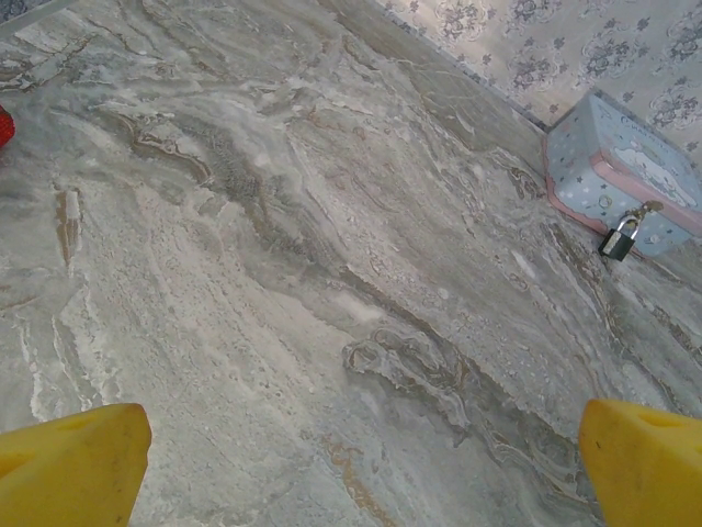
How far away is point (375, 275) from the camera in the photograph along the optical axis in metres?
0.328

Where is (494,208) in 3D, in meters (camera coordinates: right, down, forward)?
(0.140, -0.057, 0.438)

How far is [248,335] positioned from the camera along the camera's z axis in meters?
0.262

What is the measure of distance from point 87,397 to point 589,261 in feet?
1.549

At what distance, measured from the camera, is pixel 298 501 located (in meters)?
0.230

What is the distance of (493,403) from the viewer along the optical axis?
1.047ft

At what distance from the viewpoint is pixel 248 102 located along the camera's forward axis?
0.354 meters

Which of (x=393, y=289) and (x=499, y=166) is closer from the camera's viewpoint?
(x=393, y=289)

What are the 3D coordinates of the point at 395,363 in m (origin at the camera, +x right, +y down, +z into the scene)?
(0.027, 0.069, 0.298)

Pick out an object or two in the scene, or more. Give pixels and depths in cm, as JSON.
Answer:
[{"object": "padlock", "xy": [618, 239], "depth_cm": 47.6}, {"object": "pale blue tin", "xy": [625, 176], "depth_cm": 44.0}]

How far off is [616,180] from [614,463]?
17.48 inches

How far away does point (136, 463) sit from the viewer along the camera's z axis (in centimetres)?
9.0

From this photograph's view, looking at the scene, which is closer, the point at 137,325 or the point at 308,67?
the point at 137,325

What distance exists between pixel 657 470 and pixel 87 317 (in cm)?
24.8

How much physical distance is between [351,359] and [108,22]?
316mm

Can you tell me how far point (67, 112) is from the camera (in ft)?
0.912

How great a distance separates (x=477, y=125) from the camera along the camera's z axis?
1.641 ft

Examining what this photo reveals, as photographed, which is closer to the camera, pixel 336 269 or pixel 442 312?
pixel 336 269
